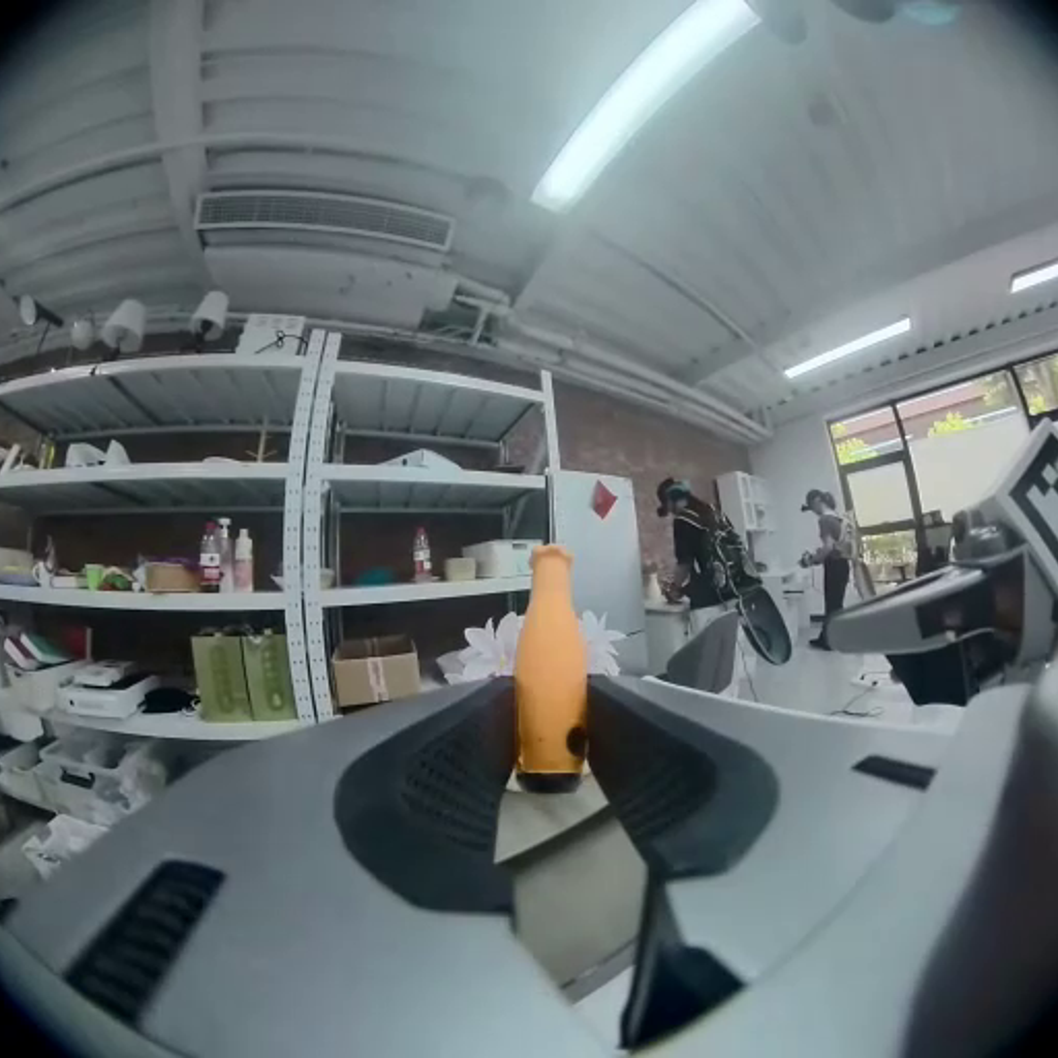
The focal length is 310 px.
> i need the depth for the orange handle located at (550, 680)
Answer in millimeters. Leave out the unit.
99
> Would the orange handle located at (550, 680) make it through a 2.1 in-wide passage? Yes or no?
yes
